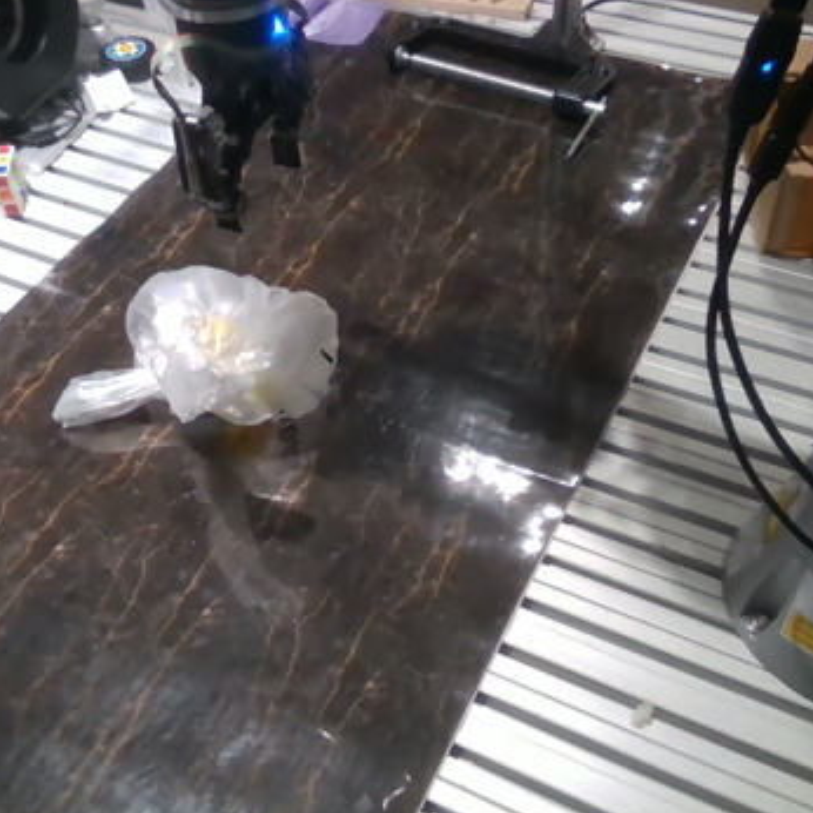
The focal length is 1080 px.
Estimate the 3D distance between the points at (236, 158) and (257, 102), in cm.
4.2
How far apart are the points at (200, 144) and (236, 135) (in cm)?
4.5
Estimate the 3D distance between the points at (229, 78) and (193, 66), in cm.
2.6
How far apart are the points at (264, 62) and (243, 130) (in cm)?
5.4
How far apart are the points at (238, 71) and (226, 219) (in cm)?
11.4
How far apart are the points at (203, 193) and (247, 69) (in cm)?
9.1
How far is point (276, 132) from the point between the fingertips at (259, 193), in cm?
5.1
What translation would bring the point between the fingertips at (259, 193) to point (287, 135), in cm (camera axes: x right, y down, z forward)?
2.2, -4.6, 0.3
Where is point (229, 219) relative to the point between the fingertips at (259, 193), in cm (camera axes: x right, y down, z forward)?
-1.7, 2.8, -4.2
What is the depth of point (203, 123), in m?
0.72
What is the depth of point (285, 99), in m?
0.79
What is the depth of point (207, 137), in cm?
72.6
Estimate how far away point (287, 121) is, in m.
0.83
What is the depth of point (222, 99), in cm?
73.4
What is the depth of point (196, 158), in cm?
73.6
